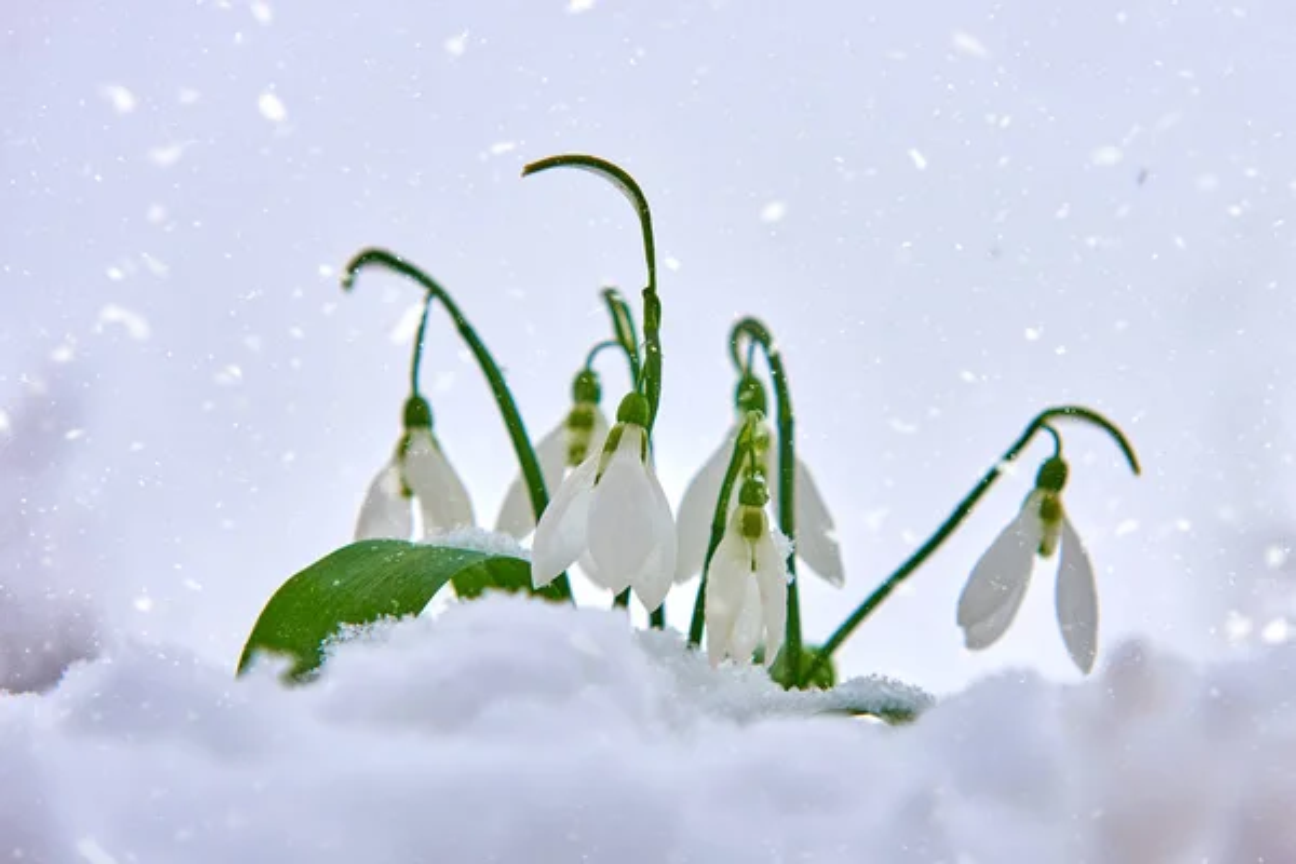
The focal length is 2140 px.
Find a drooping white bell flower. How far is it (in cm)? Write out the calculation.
Position in the image: (1018, 564)
Edges: (988, 646), (1055, 459)
Size in pixels = sqrt((1055 - 988)^2 + (646 - 459)^2) = 199 px
True size: about 2.9 cm
Depth = focal length * true size / size in pixels = 2140 * 2.9 / 199 = 31.2 cm
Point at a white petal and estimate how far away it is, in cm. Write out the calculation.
Position in the image: (1076, 601)
Edges: (1068, 519), (1085, 672)
Size in pixels = sqrt((1085 - 1068)^2 + (672 - 519)^2) = 154 px
True size: about 2.3 cm
Depth = focal length * true size / size in pixels = 2140 * 2.3 / 154 = 32.0 cm
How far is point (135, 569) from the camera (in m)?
0.345
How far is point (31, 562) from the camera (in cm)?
33.5
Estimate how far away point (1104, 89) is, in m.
0.382
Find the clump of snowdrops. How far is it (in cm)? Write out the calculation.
Position in the image: (636, 519)
Edges: (363, 500), (1076, 532)
Size in pixels = sqrt((1076 - 363)^2 + (532 - 500)^2) = 714 px
True size: about 9.7 cm
Depth = focal length * true size / size in pixels = 2140 * 9.7 / 714 = 29.1 cm
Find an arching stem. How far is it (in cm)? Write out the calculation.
Position in the image: (783, 469)
Edges: (761, 322), (800, 677)
Size in pixels = sqrt((800 - 761)^2 + (677 - 322)^2) = 357 px
True size: about 5.3 cm
Depth = focal length * true size / size in pixels = 2140 * 5.3 / 357 = 31.8 cm
